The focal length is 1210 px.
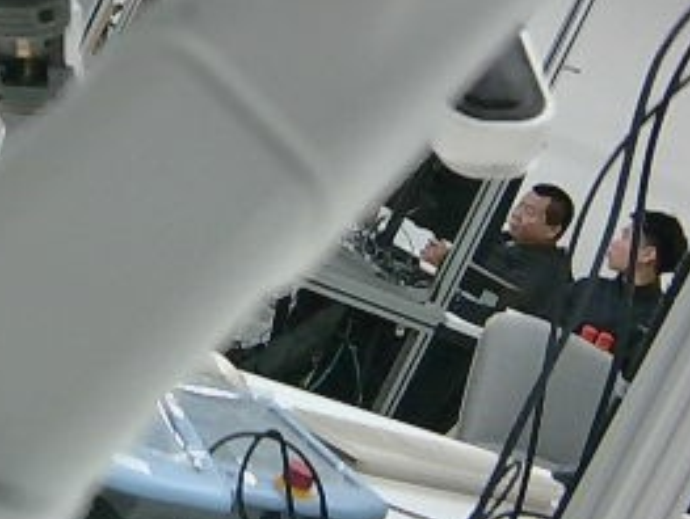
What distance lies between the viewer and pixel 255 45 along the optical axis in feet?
0.219

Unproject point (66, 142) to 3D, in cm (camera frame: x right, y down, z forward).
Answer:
(-1.6, -0.6, 6.7)

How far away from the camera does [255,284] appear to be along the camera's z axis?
0.228ft

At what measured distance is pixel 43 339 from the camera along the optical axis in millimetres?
64

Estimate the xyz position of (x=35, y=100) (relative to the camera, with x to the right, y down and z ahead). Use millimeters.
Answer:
(-48, -24, 182)

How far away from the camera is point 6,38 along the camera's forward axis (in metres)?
0.173

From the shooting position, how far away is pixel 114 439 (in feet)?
0.222

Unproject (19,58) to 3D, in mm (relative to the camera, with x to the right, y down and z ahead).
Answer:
(-49, -30, 176)

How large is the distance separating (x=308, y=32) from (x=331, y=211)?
1.0 centimetres

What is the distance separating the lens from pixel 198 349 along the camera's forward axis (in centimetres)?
6.9

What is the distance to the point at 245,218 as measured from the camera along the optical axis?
0.219ft

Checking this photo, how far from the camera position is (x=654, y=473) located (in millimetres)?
755

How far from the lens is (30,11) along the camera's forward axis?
16.9cm
